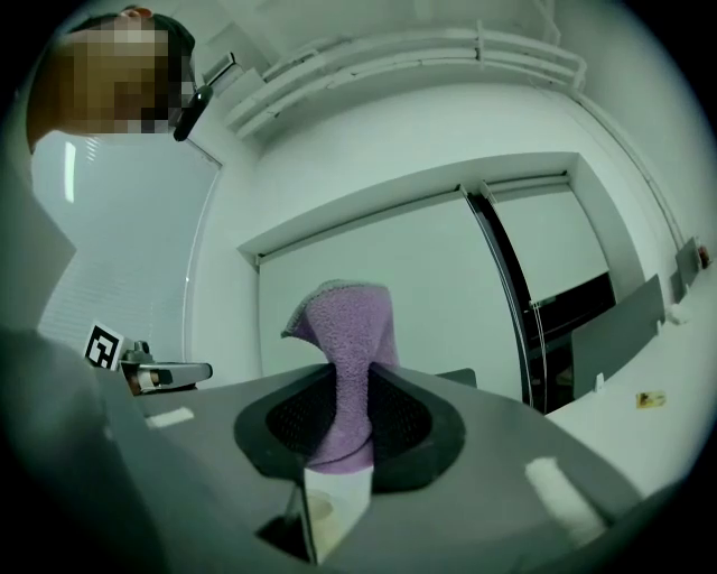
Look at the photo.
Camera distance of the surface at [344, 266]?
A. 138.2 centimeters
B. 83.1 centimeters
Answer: B
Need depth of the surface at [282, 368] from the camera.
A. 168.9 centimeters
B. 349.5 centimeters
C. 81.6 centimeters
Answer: C
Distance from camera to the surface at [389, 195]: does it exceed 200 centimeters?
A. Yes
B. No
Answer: B
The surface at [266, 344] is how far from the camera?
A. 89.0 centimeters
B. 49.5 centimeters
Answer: A
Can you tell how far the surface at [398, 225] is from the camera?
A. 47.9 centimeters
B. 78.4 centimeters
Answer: B
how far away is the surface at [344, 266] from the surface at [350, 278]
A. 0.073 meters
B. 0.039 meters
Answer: A
